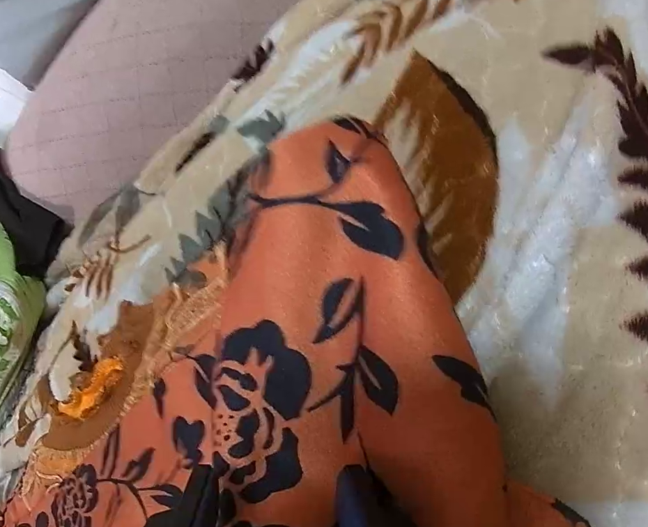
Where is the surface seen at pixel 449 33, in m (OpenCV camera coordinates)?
(0.074, -0.136, 0.217)

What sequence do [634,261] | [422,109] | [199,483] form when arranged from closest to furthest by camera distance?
[199,483] → [634,261] → [422,109]

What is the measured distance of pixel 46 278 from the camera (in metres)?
0.459

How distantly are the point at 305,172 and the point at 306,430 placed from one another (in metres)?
0.082

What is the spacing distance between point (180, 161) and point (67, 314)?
8.27 inches

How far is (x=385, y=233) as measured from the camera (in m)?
0.122

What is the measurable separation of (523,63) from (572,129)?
0.052 meters

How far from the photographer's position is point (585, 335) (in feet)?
0.368

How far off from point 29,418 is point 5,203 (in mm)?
268

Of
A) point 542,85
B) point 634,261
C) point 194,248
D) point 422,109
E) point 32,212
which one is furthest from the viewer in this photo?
point 32,212

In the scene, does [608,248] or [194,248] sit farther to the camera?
[194,248]

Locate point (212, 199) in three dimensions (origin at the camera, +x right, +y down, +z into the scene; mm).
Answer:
(-73, -45, 282)

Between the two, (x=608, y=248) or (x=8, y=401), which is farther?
(x=8, y=401)

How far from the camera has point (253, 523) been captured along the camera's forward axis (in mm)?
101

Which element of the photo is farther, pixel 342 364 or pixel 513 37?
pixel 513 37

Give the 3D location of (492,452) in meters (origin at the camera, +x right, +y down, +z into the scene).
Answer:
(0.044, 0.045, 0.094)

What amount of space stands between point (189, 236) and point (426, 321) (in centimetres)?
20.6

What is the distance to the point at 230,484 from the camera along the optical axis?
0.356ft

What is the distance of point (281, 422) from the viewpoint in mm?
112

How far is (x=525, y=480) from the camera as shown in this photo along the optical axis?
0.333ft

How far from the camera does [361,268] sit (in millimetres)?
121

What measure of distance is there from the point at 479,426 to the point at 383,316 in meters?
0.038

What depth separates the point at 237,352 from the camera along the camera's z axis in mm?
126
